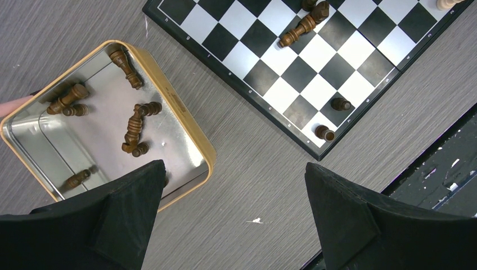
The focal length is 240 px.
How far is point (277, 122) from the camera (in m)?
0.301
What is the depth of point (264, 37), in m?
0.281
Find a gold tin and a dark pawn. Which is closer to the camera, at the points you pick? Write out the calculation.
Gold tin: at (62, 144), depth ≈ 32.9 cm
Dark pawn: at (340, 104), depth ≈ 28.4 cm
Comparison: 28.4 < 32.9
Closer to the camera: dark pawn
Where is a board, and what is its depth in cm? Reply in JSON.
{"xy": [346, 60], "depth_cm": 28.3}
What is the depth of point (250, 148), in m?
0.324
